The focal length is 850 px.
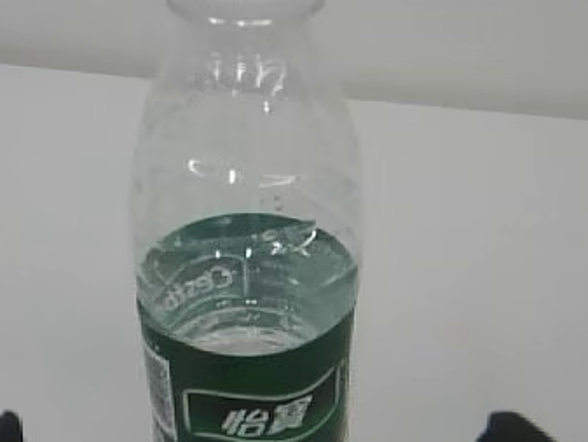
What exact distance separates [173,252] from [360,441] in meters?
0.12

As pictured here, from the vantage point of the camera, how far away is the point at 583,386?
307 millimetres

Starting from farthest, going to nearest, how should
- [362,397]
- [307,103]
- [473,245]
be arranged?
[307,103]
[473,245]
[362,397]

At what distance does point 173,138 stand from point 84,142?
259 mm

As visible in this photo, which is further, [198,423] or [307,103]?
[307,103]

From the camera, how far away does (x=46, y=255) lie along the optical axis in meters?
0.36

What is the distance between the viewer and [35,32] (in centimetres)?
51.2

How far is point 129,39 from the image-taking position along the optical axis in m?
0.51

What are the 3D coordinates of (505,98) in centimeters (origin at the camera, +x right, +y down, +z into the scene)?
(11.9, -6.9, 49.7)

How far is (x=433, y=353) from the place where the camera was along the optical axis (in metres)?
0.32

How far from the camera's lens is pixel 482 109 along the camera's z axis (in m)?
0.50

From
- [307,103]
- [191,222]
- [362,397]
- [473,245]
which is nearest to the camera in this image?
[191,222]

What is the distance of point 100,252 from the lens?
360mm

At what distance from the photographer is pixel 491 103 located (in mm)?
500

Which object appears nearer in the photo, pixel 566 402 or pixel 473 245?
pixel 566 402

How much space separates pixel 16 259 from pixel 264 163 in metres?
0.20

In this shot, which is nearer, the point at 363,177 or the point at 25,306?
the point at 25,306

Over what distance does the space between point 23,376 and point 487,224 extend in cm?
21.3

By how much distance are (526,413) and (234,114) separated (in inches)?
6.61

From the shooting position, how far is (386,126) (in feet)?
1.52

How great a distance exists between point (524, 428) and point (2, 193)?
0.33 m

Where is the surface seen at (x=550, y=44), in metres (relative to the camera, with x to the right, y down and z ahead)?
(0.137, -0.094, 0.474)

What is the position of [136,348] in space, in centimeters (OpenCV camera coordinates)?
(-5.8, 4.7, 31.1)
